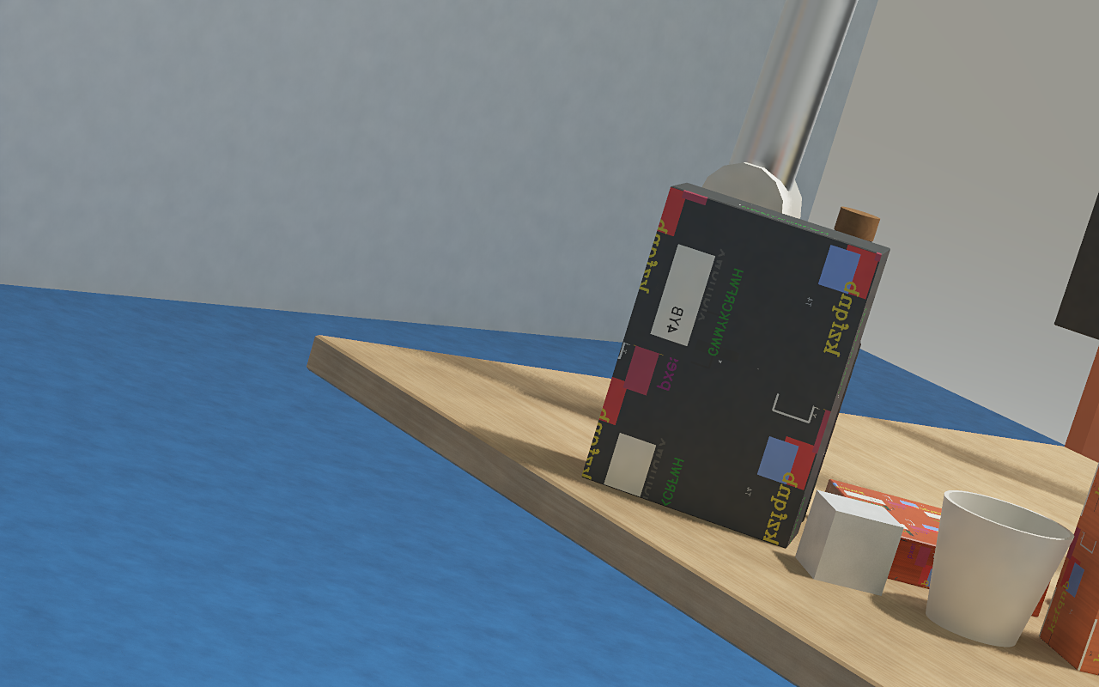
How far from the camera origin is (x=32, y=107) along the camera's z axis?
5100 millimetres

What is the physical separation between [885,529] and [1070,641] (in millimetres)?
143

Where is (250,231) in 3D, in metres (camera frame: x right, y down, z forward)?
(-0.685, -0.257, 5.653)

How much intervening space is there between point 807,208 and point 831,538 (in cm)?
559.6

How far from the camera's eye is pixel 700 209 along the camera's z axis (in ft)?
5.640

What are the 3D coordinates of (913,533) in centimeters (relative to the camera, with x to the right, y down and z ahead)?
(25.8, 13.5, 174.8)

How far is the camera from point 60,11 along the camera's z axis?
5.071m

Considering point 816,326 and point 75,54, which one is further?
point 75,54

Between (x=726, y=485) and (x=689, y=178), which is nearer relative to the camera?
(x=726, y=485)

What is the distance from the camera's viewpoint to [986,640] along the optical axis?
1.632m

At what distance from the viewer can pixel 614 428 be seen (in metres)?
1.750

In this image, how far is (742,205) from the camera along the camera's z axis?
1.733 meters

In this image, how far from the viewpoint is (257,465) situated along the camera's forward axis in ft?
14.335

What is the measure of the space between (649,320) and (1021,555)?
0.309m

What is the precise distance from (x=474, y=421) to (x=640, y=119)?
15.561ft

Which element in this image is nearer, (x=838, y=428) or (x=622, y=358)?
(x=622, y=358)

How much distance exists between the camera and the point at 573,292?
21.525 ft
